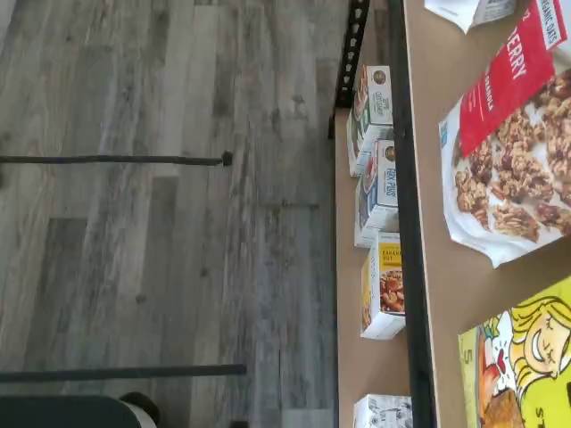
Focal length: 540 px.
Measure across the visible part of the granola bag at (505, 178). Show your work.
True size ≈ 13.5 cm
Opposite edges: (505, 43), (505, 261)
Size in pixels = 261 − 43 = 218 px
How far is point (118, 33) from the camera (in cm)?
137.0
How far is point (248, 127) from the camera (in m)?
1.258
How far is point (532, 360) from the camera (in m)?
0.249
